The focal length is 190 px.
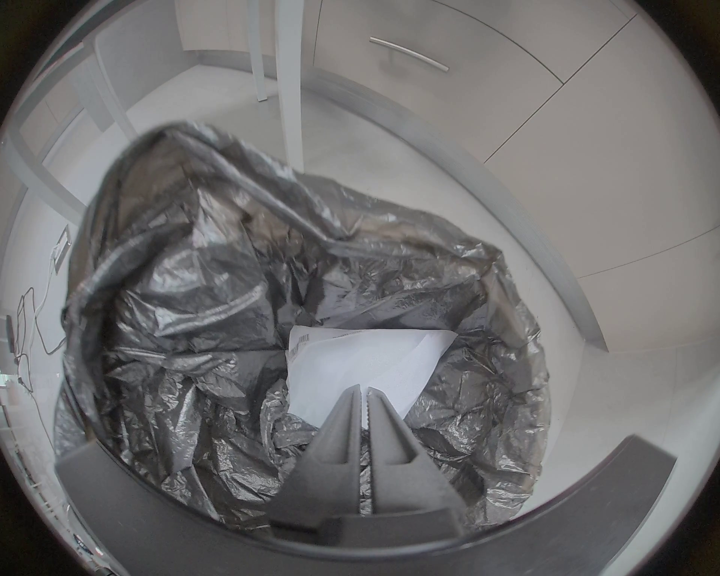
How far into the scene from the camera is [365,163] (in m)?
0.385

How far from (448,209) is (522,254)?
0.875 feet

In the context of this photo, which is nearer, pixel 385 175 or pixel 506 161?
pixel 506 161

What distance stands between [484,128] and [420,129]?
144mm

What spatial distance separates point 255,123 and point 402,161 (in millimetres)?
378

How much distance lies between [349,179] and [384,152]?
14.0 centimetres

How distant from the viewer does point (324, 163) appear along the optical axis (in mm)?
363

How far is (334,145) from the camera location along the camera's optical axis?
381 millimetres

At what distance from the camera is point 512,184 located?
296 millimetres

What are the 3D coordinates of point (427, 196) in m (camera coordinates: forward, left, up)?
(0.402, -0.156, 0.207)

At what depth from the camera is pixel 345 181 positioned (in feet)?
1.193

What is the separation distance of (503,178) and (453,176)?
0.140 m

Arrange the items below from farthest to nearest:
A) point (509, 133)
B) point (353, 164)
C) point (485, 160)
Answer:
1. point (353, 164)
2. point (485, 160)
3. point (509, 133)

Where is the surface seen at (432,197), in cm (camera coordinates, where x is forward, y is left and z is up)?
(40.4, -16.9, 20.6)

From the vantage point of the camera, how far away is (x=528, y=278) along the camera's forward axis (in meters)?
0.431

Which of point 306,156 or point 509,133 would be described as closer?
point 509,133

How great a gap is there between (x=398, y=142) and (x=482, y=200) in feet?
0.857

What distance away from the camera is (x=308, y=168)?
35.0 centimetres

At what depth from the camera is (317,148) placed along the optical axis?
369 millimetres

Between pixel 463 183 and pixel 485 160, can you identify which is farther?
pixel 463 183

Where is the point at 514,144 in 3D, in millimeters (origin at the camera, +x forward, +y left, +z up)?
(234, -273, 251)

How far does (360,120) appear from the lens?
0.421 meters

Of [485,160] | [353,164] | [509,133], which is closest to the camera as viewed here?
[509,133]
